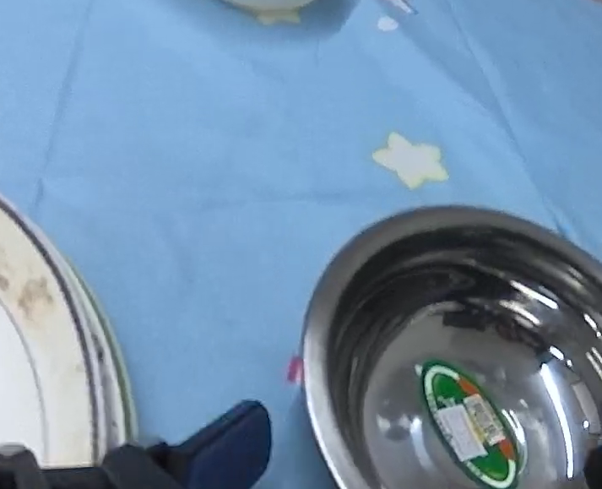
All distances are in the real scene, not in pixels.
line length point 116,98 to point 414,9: 22.5 cm
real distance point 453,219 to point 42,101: 18.7 cm
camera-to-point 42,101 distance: 25.9 cm
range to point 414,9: 40.2 cm
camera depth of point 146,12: 31.9 cm
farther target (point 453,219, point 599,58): point 599,58
